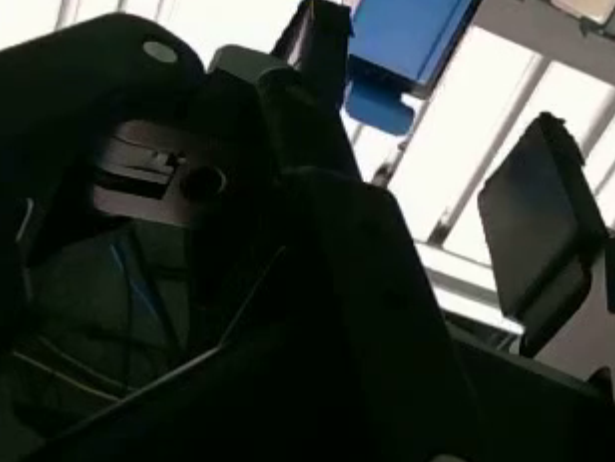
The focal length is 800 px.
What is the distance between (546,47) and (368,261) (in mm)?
272

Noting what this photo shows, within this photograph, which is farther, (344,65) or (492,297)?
(492,297)

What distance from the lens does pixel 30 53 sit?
95 millimetres

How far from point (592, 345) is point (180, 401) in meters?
0.058

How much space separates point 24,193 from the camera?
78 millimetres

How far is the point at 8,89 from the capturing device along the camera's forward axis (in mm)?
88

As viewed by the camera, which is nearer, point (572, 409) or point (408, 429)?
point (408, 429)

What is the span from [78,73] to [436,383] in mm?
55

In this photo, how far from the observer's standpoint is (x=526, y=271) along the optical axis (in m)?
0.128

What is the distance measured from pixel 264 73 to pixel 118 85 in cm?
2.8

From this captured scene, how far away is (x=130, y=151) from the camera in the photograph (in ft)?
0.331

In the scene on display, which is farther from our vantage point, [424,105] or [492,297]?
[492,297]

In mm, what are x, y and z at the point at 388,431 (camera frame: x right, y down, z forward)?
(7, 16, 67)

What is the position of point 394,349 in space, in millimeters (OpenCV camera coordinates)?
(8, 11, 75)

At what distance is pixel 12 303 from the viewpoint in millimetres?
68

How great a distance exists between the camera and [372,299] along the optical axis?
0.080m

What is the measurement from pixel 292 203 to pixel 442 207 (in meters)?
0.308

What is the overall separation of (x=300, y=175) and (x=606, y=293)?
0.047 m

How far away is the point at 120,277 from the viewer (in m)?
1.472

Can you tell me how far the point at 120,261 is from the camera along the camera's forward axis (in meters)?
1.402

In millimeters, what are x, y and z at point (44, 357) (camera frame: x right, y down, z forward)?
(-514, 244, 1646)

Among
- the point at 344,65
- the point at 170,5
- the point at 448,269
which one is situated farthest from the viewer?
the point at 448,269

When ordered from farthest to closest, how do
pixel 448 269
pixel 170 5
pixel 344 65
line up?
pixel 448 269 > pixel 170 5 > pixel 344 65
